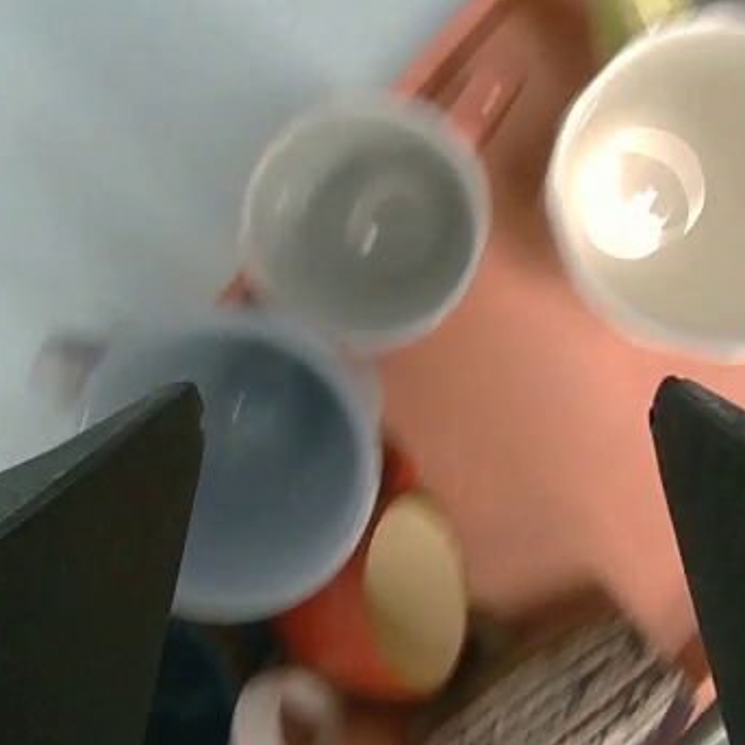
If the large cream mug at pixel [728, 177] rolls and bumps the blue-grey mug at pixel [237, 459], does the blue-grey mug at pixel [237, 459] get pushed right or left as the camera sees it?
Left.
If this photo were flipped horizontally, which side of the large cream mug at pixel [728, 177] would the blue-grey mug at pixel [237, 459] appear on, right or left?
Right.
